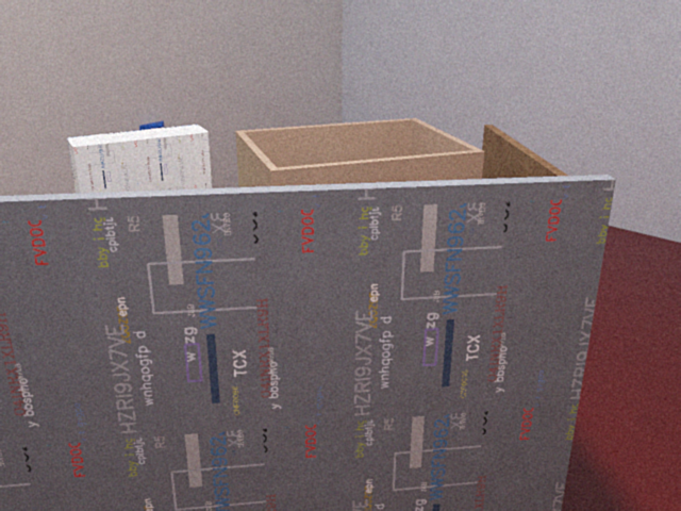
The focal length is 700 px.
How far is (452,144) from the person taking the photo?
136.0 centimetres

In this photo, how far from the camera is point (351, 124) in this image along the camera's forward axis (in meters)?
1.48

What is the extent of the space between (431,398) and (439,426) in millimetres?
49

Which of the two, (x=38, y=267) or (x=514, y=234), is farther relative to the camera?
(x=514, y=234)

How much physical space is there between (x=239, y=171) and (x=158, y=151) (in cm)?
34.4

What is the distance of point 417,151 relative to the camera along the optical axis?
151.6 centimetres

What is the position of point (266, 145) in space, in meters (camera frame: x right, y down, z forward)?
(-0.152, -0.226, 1.434)

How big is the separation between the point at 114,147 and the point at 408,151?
2.285 ft

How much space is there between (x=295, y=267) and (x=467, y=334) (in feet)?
0.81

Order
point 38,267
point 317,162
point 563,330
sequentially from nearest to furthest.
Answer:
point 38,267
point 563,330
point 317,162

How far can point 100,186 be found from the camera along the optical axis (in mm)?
1069

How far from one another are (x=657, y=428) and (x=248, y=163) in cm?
176.2

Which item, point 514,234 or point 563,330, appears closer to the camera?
point 514,234

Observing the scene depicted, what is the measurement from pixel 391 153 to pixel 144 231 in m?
0.83

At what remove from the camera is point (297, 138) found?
4.760 feet

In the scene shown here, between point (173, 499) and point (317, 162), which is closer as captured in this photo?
point (173, 499)

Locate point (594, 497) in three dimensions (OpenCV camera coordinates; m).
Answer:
(0.740, 0.706, 2.035)

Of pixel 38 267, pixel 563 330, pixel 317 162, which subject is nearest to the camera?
pixel 38 267

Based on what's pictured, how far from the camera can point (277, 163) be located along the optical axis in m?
1.46

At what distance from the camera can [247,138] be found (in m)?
1.35

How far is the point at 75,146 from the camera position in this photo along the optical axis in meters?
1.03

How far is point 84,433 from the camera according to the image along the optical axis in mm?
894

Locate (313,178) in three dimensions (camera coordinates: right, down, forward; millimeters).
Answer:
(-46, -131, 1185)
